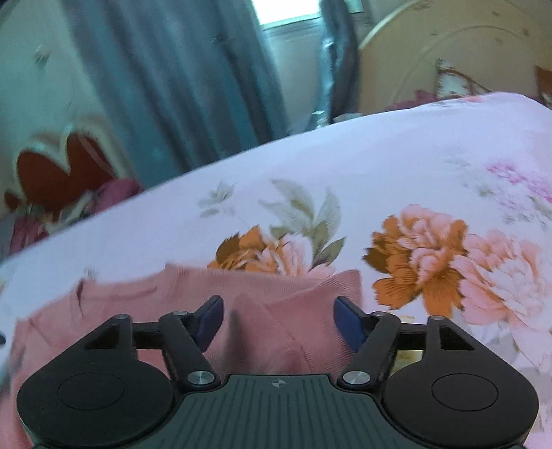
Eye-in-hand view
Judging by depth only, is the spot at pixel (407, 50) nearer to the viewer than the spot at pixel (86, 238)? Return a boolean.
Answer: false
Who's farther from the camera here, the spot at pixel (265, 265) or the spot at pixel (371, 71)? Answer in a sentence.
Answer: The spot at pixel (371, 71) is further away.
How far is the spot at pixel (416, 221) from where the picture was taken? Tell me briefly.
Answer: 0.224 meters.
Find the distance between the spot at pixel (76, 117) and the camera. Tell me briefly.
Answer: 1.111 meters, roughly.
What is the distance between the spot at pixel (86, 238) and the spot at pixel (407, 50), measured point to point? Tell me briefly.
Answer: About 1.353 meters apart.
